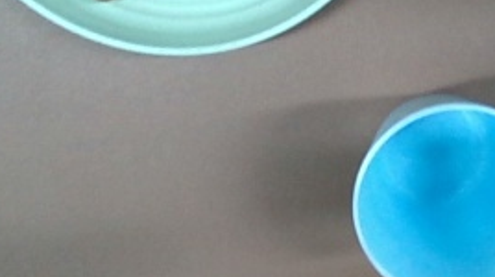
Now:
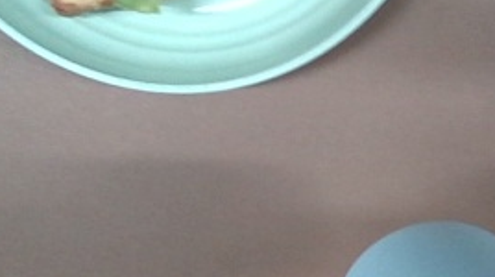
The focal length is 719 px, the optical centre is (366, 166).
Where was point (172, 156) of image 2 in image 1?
[214, 112]
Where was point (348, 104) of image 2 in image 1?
[361, 42]
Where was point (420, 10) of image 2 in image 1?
out of view
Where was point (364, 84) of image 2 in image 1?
[373, 22]
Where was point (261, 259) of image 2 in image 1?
[305, 192]
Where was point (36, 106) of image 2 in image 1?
[88, 85]
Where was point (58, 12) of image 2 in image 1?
out of view
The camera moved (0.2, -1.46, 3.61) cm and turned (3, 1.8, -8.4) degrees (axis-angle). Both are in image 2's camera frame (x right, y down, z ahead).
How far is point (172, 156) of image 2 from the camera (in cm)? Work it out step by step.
Match in image 1: (214, 112)
Lens distortion: small
With the camera's turn undone = (214, 112) rotated by (-3, -1.8, 8.4) degrees = (198, 126)
Parallax in y = 126 - 156 = -30 px
Pixels from centre = 126 - 166 = -40 px
Depth = (focal length · move down - pixels from centre · move ahead) / parallax = (719 · (-1.46) - (-40) · 3.61) / (-30) = (-1049.74 - (-144.4)) / (-30) = -905.34 / (-30) = 30.2 cm
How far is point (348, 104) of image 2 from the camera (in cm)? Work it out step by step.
Match in image 1: (361, 42)
Lens distortion: small
With the camera's turn undone = (361, 42) rotated by (-3, -1.8, 8.4) degrees = (354, 79)
Parallax in y = 79 - 104 = -25 px
Pixels from centre = 79 - 166 = -87 px
Depth = (focal length · move down - pixels from centre · move ahead) / parallax = (719 · (-1.46) - (-87) · 3.61) / (-25) = (-1049.74 - (-314.07)) / (-25) = -735.67 / (-25) = 29.4 cm
